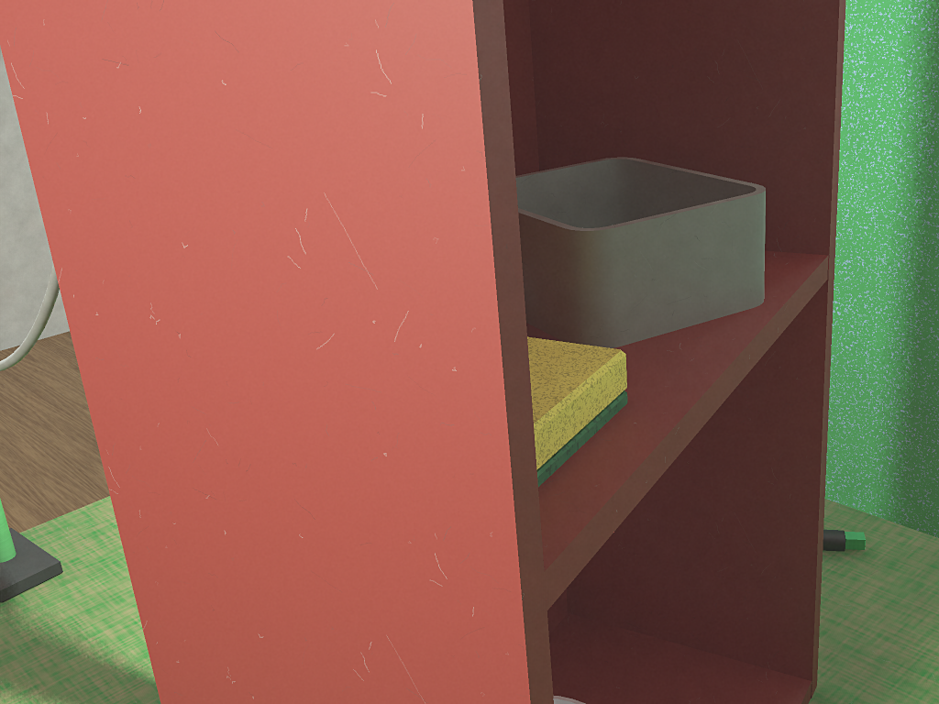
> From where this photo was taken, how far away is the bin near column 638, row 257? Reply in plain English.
Depth: 18.9 in.
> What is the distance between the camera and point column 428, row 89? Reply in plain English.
Somewhere near 10.3 in.
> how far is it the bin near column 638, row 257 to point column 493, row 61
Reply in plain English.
It comes to 9.2 in.
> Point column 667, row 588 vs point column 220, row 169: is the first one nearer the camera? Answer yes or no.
No
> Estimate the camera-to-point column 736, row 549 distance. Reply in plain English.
Estimated at 27.3 in.
